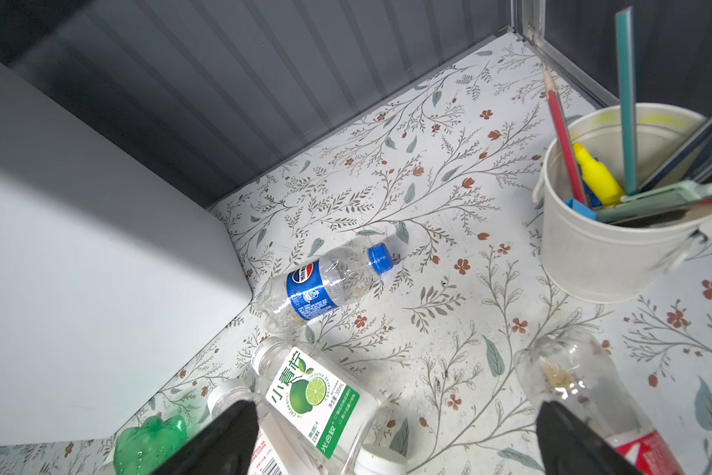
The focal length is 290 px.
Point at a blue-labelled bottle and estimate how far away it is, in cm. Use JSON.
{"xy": [299, 294], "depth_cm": 30.8}
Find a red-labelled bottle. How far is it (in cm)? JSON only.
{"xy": [565, 369], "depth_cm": 21.1}
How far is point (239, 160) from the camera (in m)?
0.548
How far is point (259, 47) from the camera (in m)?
0.423
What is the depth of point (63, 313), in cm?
27.2
